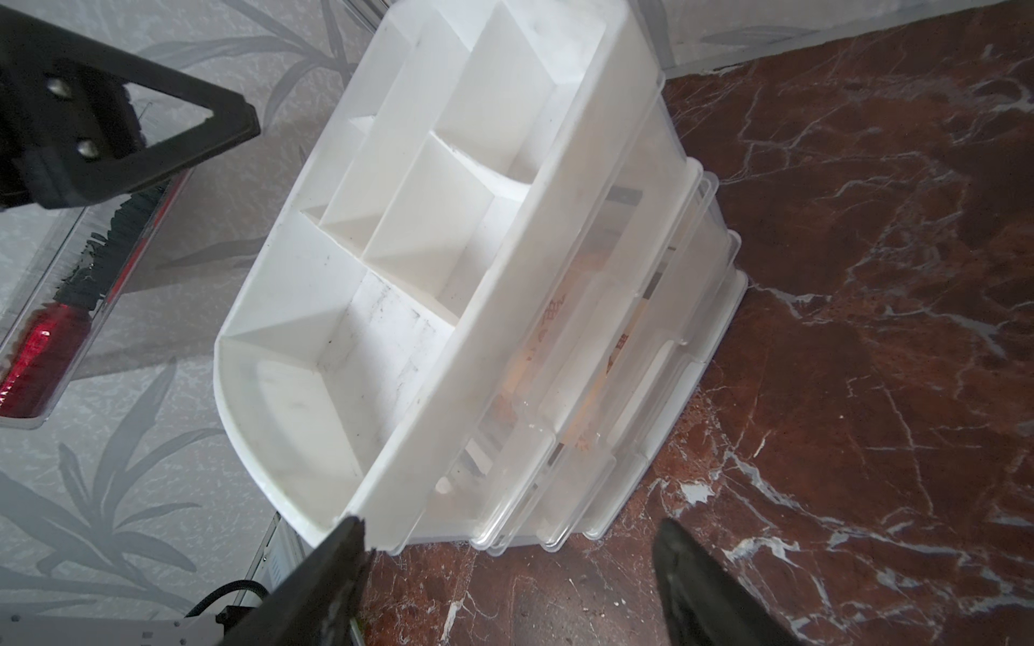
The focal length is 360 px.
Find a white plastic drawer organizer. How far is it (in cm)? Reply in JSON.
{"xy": [472, 332], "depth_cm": 13.3}
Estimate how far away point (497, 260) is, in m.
0.13
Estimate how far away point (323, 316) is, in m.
0.26
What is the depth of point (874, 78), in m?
0.28
